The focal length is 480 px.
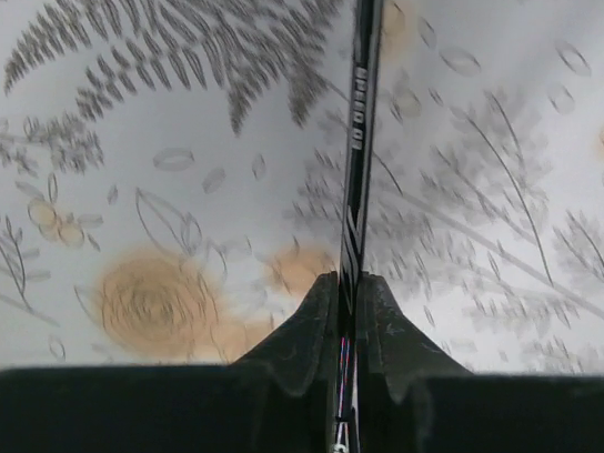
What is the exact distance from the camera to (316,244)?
15.9 centimetres

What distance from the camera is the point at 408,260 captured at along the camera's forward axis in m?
0.158

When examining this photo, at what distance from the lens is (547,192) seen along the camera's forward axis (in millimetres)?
143

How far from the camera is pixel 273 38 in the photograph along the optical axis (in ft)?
0.442

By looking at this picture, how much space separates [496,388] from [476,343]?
0.462 feet

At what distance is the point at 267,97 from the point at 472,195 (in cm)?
7.0

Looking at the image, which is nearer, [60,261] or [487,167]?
[487,167]

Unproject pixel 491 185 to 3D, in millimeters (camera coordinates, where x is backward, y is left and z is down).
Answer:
(-144, -60, -13)

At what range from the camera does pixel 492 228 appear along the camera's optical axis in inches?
5.89

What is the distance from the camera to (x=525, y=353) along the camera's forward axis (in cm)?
16.8

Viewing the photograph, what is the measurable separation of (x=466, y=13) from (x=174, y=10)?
0.080 meters

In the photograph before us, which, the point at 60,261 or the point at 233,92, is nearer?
the point at 233,92

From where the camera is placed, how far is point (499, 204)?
146 mm

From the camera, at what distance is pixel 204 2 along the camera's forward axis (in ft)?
0.438

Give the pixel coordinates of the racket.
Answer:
(359, 121)

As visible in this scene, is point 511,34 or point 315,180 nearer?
point 511,34

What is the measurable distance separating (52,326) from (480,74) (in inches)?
6.71

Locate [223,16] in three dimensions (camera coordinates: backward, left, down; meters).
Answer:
(-0.134, 0.021, -0.058)
